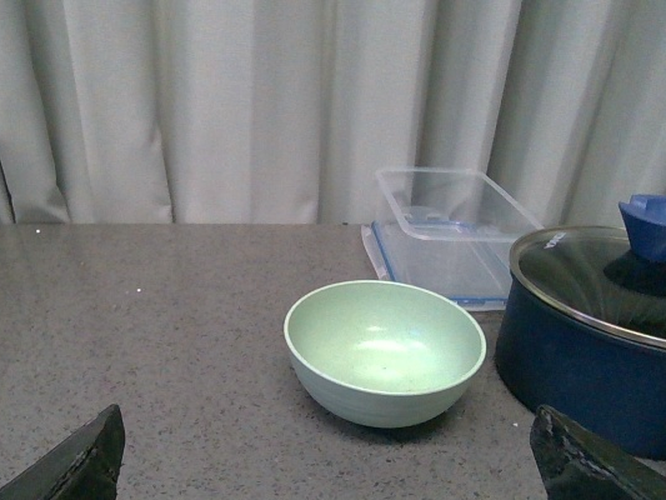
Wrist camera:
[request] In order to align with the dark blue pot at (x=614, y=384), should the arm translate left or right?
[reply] right
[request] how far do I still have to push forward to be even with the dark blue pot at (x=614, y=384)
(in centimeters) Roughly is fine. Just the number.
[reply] 16
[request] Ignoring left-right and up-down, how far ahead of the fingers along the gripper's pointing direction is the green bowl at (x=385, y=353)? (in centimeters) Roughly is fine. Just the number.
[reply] 25
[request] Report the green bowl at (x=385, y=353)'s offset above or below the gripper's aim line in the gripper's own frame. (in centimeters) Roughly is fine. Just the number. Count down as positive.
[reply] 16
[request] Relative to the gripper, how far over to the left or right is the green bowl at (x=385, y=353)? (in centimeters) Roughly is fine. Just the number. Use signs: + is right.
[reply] 8
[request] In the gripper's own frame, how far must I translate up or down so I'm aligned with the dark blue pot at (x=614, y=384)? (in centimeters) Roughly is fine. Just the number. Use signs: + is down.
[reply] 12
